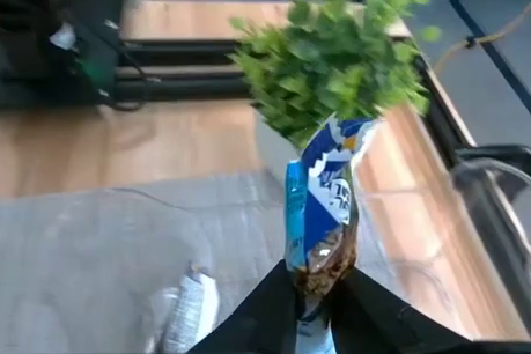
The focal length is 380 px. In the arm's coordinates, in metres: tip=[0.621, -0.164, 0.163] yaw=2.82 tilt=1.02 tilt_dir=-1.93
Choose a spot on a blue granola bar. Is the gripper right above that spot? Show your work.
Blue granola bar: at (322, 214)
Where the gripper would land: (309, 273)
Error right in the picture ≈ -0.002 m
Error up in the picture ≈ -0.002 m
Picture right, in the arm's axes = (cos(yaw), sin(yaw)) = (cos(2.82), sin(2.82)) = (-0.949, 0.316)
Picture up, in the arm's axes = (-sin(yaw), cos(yaw)) = (-0.316, -0.949)
Move = error right × picture right + error up × picture up = -0.002 × (-0.949, 0.316) + (-0.002) × (-0.316, -0.949) = (0.003, 0.001) m
Target = tip + move = (0.621, -0.164) + (0.003, 0.001) = (0.624, -0.163) m
Distance to move = √(0.003² + 0.001²) = 0.003 m
Lined up (within 0.02 m)? 0.003 < 0.02, so yes
